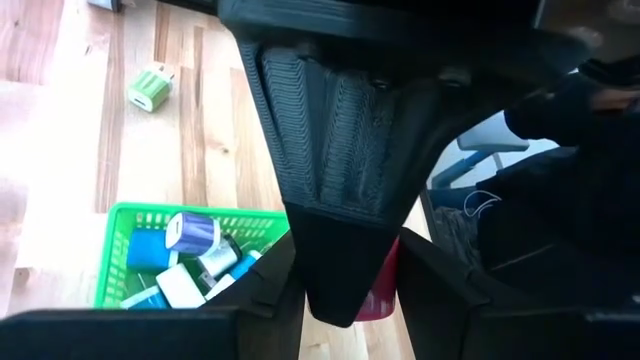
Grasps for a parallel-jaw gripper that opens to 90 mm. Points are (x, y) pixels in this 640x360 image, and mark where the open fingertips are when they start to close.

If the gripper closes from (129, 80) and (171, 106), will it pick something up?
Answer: Yes

